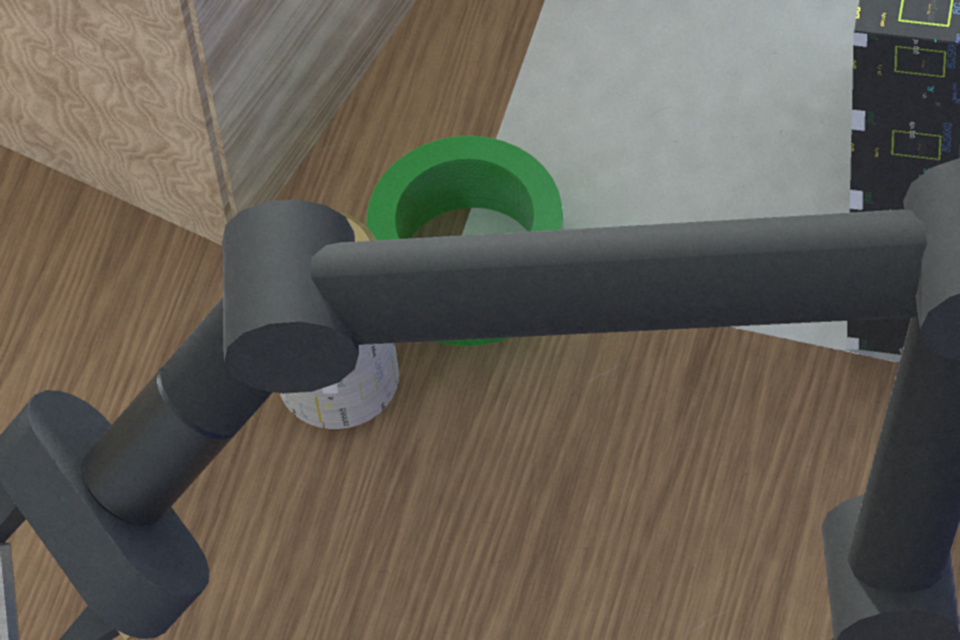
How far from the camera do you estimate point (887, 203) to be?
2046 millimetres

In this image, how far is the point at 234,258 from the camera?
1.798m

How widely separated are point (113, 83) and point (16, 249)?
14.2 centimetres

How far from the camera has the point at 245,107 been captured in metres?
2.160

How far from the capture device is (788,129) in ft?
7.386

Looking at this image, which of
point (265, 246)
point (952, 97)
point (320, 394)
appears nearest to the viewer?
point (265, 246)

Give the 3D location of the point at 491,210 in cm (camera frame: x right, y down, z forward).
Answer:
(0.6, -6.1, 223.5)

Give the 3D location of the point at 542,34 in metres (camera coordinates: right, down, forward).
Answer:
(0.036, -0.164, 2.298)

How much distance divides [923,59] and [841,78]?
0.331m

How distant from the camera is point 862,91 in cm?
196.9

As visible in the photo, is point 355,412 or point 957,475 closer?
point 957,475

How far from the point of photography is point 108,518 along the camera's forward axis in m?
1.851

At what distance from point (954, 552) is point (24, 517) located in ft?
1.650

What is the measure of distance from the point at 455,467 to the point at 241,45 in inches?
9.95

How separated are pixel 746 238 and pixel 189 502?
1.730 feet

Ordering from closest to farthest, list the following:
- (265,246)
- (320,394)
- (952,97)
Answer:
(265,246) → (952,97) → (320,394)

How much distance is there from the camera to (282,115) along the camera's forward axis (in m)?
2.210

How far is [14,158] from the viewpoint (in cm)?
227.6

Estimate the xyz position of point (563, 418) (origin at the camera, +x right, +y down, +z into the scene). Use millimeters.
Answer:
(45, 53, 2160)

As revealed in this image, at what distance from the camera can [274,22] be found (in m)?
2.149

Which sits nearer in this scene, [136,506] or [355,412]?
[136,506]

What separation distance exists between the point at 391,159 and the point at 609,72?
135 mm
